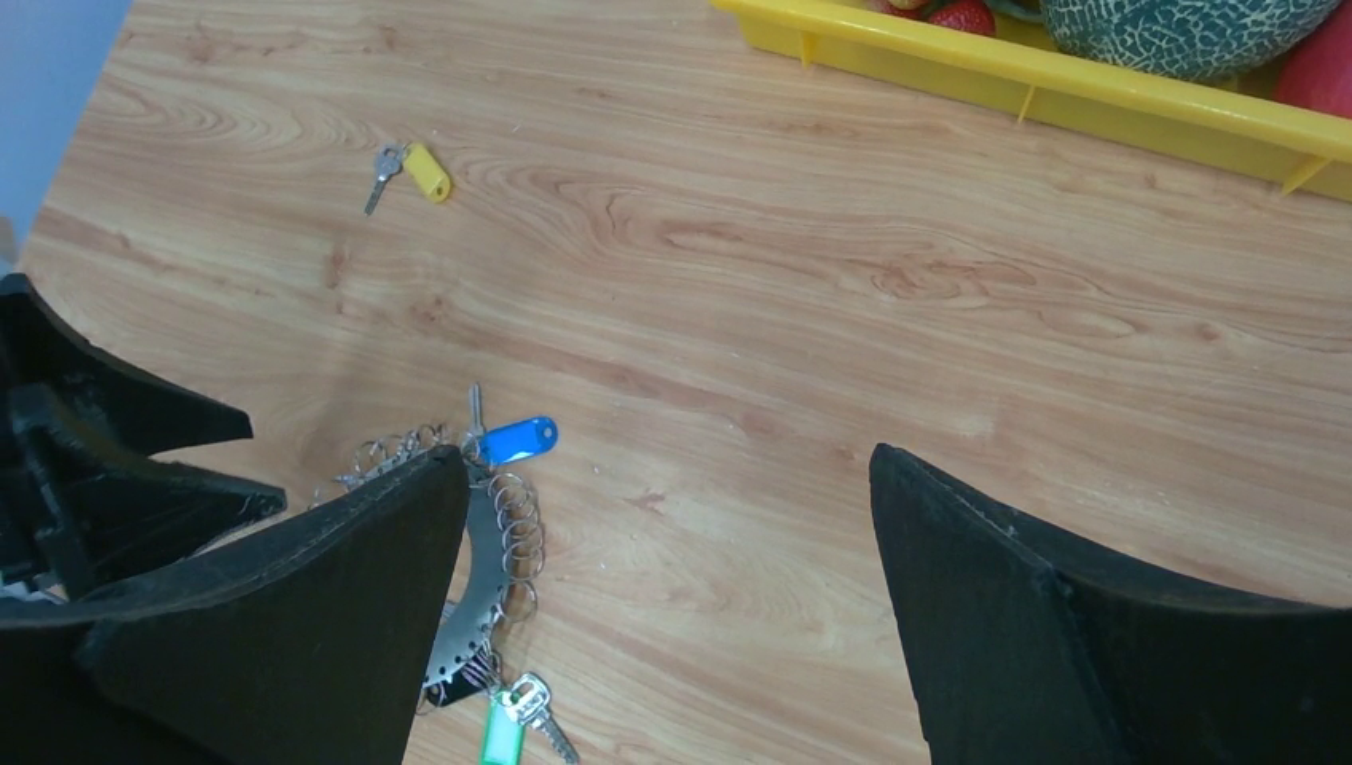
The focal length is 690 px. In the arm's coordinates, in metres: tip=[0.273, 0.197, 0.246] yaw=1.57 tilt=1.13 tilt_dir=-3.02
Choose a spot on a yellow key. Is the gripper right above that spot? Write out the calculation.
Yellow key: pixel (424, 172)
Going straight down, the gripper lands at: (772, 512)
Offset right in the image ≈ -0.225 m
Offset up in the image ≈ 0.229 m
Image right, in the arm's axes = (cos(yaw), sin(yaw)) = (cos(1.57), sin(1.57)) = (0.001, 1.000)
Image up, in the arm's axes = (-sin(yaw), cos(yaw)) = (-1.000, 0.001)
Move = offset right * image right + offset up * image up = -0.225 * (0.001, 1.000) + 0.229 * (-1.000, 0.001) = (-0.229, -0.225) m
Target = tip + move = (0.273, 0.197) + (-0.229, -0.225) = (0.044, -0.028) m
Distance to move = sqrt((-0.229)^2 + (-0.225)^2) = 0.321 m
Lined up (within 0.02 m)? 0.321 >= 0.02, so no
